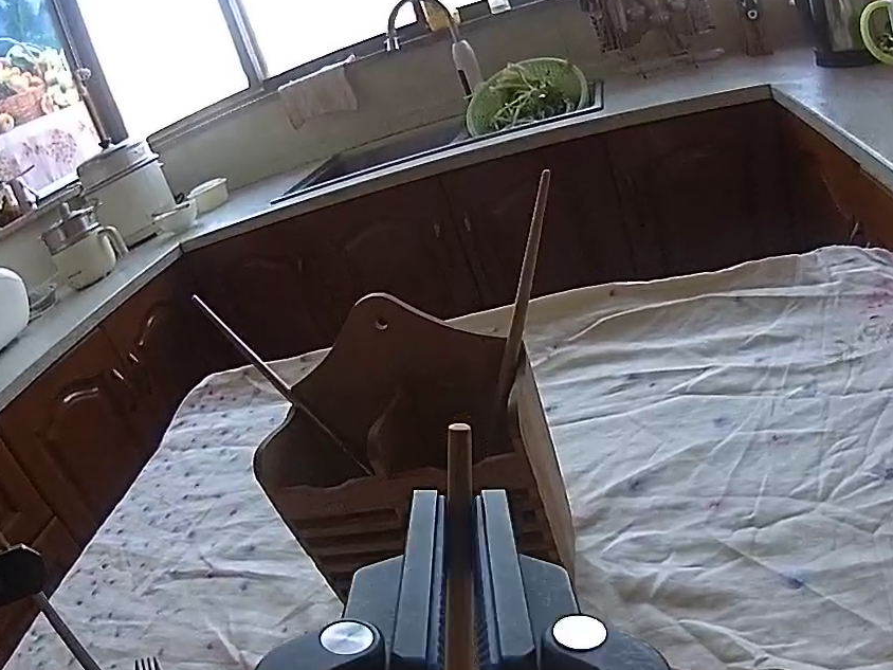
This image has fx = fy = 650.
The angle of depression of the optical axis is 26 degrees.
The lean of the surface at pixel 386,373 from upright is 14 degrees.
